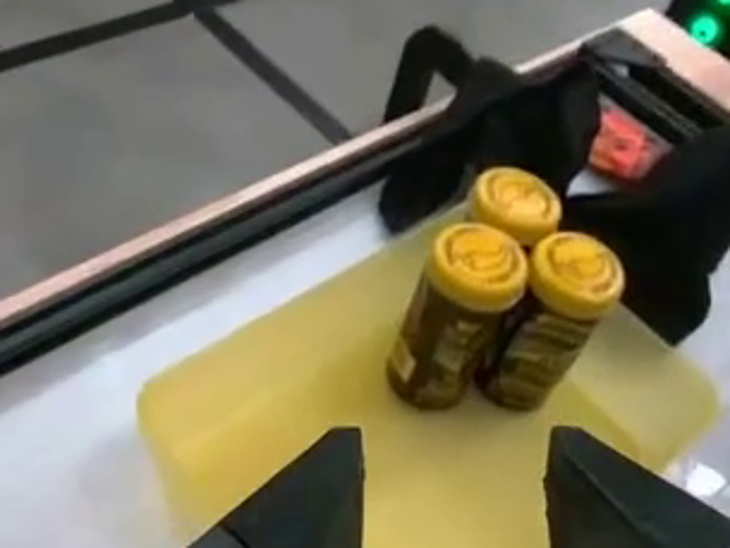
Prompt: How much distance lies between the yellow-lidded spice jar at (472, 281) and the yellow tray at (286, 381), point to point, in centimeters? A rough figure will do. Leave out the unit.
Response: 13

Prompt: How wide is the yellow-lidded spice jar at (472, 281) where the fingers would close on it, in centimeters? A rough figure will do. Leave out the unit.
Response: 4

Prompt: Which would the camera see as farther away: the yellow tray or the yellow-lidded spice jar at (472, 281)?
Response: yellow tray

